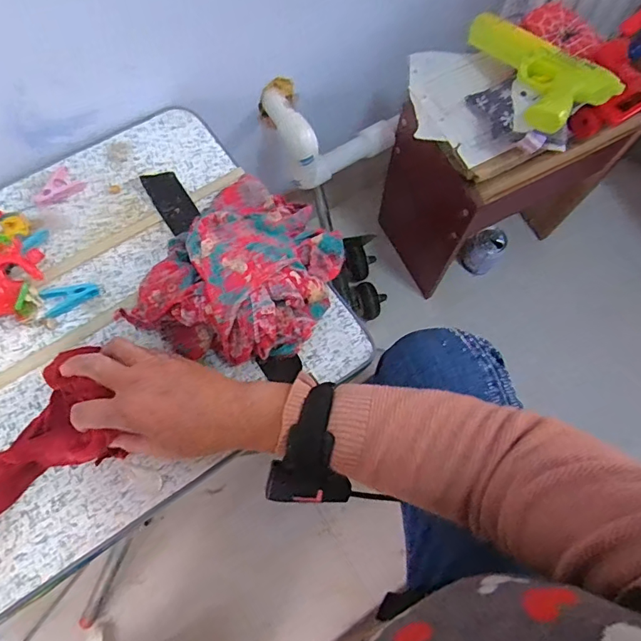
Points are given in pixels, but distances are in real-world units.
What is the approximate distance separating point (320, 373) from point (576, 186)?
606mm

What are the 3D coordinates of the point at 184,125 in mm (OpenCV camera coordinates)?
(-161, -232, 577)

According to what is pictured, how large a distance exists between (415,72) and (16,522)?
694 mm

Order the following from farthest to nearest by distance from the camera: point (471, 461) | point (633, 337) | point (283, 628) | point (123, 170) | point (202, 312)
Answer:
1. point (633, 337)
2. point (283, 628)
3. point (123, 170)
4. point (202, 312)
5. point (471, 461)

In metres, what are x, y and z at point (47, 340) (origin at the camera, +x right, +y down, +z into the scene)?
(-0.269, 0.020, 0.477)

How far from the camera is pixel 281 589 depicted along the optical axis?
2.637 ft

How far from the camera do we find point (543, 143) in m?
0.600

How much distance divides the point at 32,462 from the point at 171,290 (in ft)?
0.625

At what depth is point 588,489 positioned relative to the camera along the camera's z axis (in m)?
0.279

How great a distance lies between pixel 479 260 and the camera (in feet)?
3.023

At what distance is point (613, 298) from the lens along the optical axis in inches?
42.16

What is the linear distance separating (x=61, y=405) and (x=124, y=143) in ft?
1.005

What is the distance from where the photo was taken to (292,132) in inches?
26.20

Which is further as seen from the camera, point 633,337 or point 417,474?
point 633,337

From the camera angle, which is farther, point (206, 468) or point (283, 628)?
point (283, 628)

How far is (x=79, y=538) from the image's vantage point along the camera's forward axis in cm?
41.3

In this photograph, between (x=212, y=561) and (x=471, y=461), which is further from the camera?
(x=212, y=561)

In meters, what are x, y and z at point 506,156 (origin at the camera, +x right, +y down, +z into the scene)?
(0.237, -0.209, 0.617)

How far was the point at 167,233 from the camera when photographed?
1.713 feet

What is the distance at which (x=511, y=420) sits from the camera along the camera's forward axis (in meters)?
0.352

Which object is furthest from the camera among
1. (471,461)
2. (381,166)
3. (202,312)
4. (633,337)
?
(633,337)

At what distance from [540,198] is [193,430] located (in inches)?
30.06

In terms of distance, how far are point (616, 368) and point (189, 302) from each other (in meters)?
1.132
